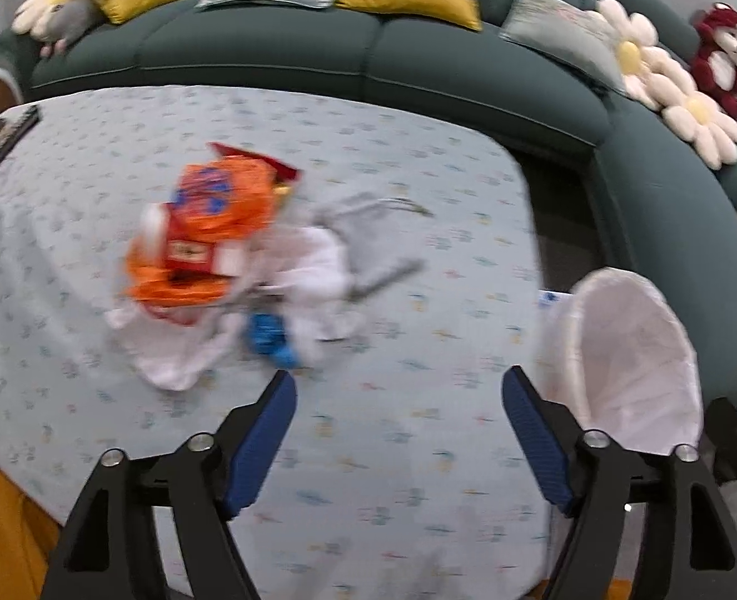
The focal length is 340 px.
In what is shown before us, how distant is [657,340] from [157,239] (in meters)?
0.566

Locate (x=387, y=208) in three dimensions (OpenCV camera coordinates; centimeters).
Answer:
(1.9, -9.4, 34.3)

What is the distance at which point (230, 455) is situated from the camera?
0.074 m

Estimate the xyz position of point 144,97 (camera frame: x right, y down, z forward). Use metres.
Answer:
(-0.379, -0.320, 0.397)

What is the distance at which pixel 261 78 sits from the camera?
727 millimetres

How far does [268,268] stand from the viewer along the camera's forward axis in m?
0.281

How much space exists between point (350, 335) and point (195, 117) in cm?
37.5

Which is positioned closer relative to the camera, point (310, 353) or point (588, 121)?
point (310, 353)

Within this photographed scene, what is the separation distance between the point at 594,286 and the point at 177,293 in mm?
389

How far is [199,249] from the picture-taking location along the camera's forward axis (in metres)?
0.237

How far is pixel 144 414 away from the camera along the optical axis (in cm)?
22.4

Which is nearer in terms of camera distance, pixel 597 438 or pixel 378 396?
pixel 597 438

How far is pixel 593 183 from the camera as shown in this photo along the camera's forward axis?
770 millimetres

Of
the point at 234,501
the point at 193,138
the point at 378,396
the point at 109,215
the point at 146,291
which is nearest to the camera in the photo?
the point at 234,501

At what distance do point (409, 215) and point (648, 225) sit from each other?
60.3cm

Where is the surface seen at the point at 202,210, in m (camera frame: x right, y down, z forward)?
(-0.134, -0.069, 0.244)

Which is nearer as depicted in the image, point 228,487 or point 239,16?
point 228,487

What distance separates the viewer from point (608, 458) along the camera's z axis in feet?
0.198

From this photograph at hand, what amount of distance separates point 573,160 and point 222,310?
101.0cm

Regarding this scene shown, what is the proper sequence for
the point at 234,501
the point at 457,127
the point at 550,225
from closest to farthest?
the point at 234,501, the point at 457,127, the point at 550,225

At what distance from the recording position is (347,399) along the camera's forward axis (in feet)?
0.842

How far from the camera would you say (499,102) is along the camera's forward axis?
2.358 feet

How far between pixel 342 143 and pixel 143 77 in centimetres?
86.9
